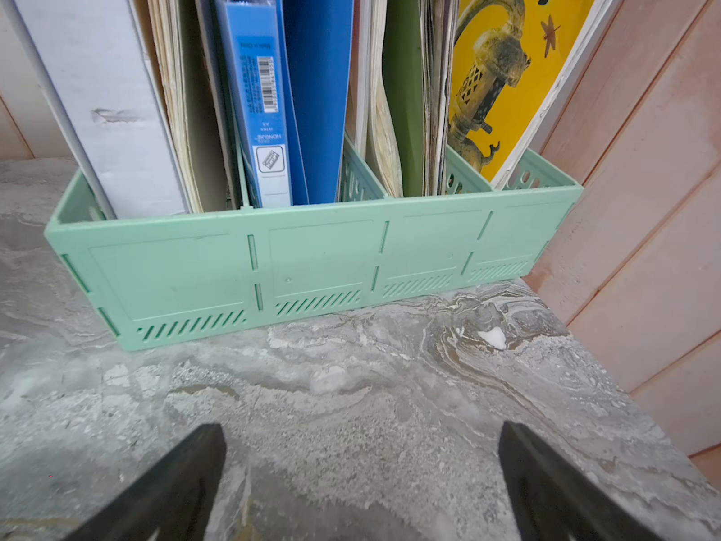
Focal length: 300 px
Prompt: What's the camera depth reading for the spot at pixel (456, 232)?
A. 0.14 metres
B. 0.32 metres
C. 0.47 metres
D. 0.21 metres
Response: D

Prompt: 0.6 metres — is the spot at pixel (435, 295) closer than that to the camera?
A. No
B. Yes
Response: B

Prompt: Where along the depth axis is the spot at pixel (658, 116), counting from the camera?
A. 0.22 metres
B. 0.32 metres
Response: A

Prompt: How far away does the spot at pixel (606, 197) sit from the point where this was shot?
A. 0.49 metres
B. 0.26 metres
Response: B

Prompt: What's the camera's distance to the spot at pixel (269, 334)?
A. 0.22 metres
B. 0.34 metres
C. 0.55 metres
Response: A

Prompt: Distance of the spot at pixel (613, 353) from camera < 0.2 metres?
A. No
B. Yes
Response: A

